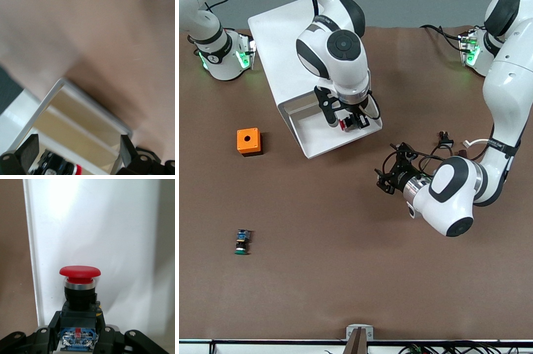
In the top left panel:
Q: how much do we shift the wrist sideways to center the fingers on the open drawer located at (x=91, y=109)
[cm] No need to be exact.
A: 2cm to the right
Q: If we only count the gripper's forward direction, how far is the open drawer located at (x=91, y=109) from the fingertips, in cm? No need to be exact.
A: 25cm
